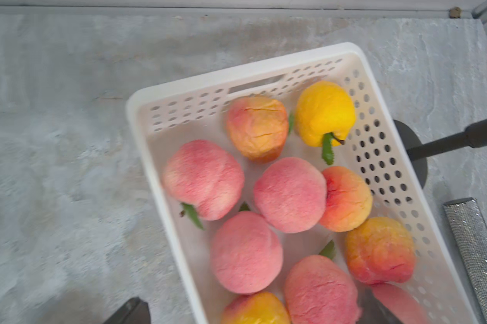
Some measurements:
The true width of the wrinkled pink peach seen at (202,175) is 6.8 cm.
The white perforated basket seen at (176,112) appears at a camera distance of 24.4 cm.
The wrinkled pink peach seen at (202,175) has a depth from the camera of 21.9 cm.
